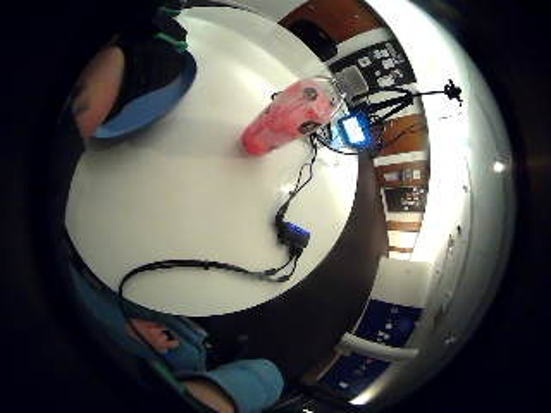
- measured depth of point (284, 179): 286 mm
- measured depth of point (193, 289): 156 mm
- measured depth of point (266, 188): 254 mm
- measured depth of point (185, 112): 159 mm
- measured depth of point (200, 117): 177 mm
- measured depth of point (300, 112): 122 mm
